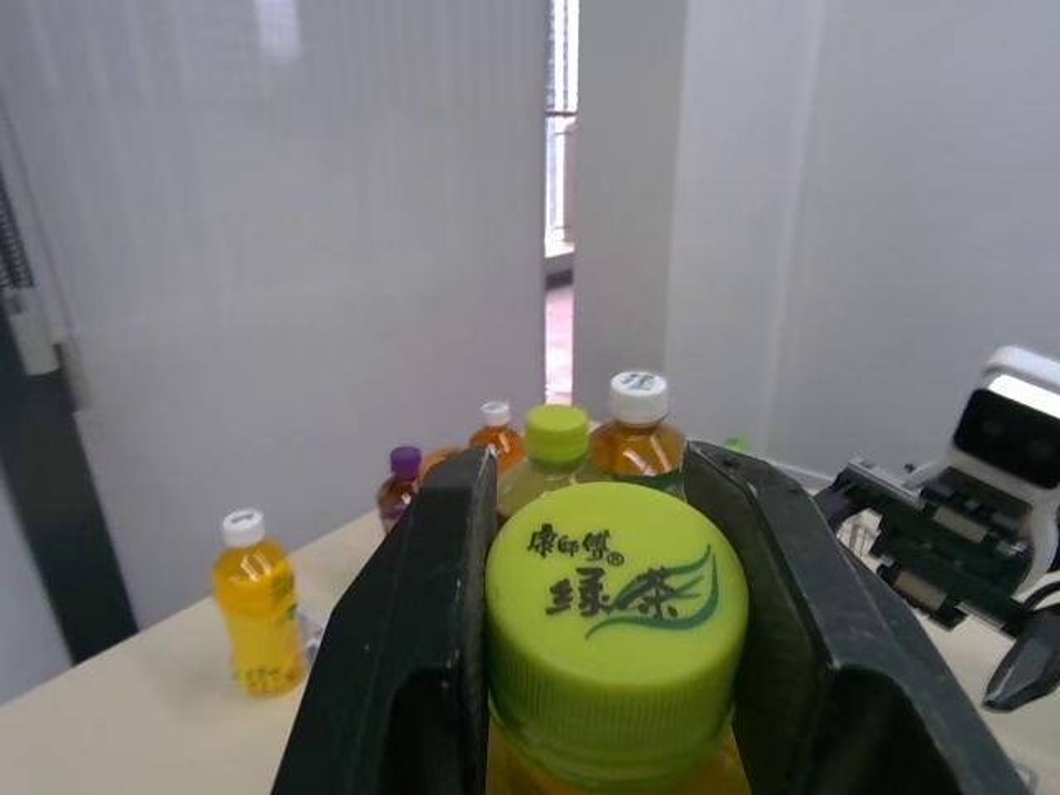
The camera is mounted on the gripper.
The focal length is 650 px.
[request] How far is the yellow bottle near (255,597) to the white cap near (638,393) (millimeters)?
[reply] Estimated: 341 mm.
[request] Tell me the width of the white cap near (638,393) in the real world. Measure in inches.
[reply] 1.2 in or so.
